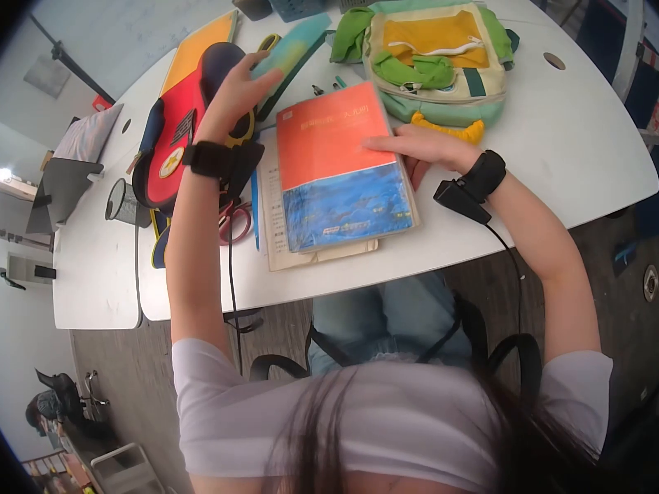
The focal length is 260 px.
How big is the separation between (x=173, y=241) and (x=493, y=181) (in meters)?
0.35

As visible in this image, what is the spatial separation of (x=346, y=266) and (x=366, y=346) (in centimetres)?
22.0

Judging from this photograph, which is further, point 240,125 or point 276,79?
point 240,125

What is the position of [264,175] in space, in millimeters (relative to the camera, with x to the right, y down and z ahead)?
(-97, -106, 360)

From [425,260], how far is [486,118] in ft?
0.71

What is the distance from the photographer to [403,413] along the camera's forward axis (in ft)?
0.57

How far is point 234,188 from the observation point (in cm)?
26.7

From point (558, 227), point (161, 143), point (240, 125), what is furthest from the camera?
point (161, 143)

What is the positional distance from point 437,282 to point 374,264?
26.2 centimetres

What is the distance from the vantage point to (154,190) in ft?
1.13

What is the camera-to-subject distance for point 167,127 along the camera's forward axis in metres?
0.40

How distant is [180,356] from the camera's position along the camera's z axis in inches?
8.07

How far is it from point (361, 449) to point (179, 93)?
2.176 ft

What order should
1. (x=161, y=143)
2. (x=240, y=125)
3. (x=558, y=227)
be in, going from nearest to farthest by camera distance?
(x=558, y=227)
(x=240, y=125)
(x=161, y=143)

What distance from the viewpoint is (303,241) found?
0.29 metres

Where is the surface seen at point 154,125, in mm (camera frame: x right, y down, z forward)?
(-363, -245, 385)

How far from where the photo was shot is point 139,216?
1.526 ft

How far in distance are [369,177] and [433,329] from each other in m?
0.33

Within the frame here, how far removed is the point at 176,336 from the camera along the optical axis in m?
0.23

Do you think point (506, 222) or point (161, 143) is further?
point (161, 143)

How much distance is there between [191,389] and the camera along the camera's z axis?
0.18m

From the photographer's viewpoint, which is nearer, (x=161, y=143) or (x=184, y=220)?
(x=184, y=220)

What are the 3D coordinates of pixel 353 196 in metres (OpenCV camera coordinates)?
(0.027, -0.057, 0.285)
